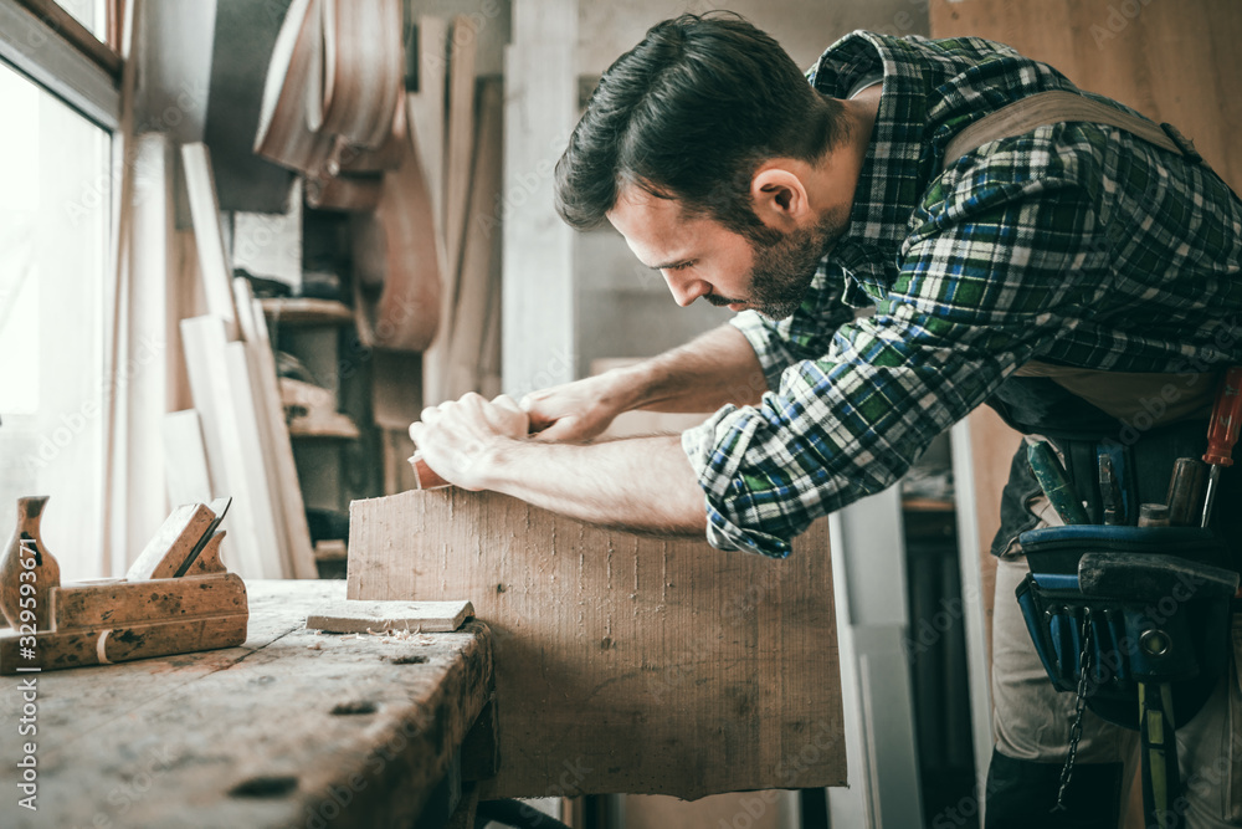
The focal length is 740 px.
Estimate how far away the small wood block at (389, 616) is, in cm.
94.9
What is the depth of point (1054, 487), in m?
1.031
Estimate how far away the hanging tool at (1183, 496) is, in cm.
95.5
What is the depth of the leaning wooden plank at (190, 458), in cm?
188.2
